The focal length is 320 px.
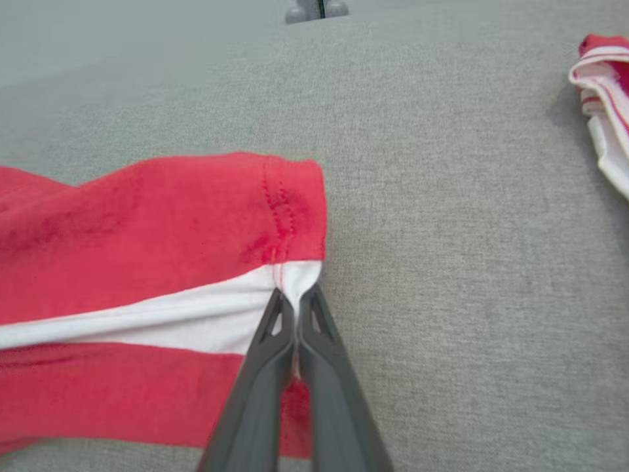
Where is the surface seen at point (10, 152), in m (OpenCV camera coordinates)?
(-0.272, -0.076, 0.266)

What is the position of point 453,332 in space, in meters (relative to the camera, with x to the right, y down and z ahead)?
(0.055, 0.039, 0.131)

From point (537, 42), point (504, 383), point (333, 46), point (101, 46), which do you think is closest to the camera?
point (504, 383)

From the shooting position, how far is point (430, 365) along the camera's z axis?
0.125 meters

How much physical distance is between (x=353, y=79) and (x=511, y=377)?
0.198 metres

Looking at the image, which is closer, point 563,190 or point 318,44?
point 563,190

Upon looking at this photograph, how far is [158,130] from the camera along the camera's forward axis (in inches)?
9.27

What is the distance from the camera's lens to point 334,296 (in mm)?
145

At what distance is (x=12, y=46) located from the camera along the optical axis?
2.246 feet

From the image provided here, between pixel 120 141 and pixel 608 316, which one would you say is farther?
pixel 120 141

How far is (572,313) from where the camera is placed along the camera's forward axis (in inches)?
5.06

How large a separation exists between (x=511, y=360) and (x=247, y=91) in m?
0.231

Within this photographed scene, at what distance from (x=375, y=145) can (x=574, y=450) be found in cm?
15.9

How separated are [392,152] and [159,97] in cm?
19.9

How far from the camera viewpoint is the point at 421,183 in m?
0.171

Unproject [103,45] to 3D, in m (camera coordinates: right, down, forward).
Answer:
(-0.452, -0.409, 0.676)

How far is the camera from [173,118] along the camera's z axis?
0.240 m

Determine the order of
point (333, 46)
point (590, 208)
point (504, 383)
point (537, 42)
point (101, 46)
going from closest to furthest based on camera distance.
point (504, 383) → point (590, 208) → point (537, 42) → point (333, 46) → point (101, 46)

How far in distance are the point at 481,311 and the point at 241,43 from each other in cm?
29.4

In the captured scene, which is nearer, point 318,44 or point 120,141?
point 120,141

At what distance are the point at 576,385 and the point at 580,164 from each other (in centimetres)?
10.6

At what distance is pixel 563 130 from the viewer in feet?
0.579

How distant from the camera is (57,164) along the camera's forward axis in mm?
237
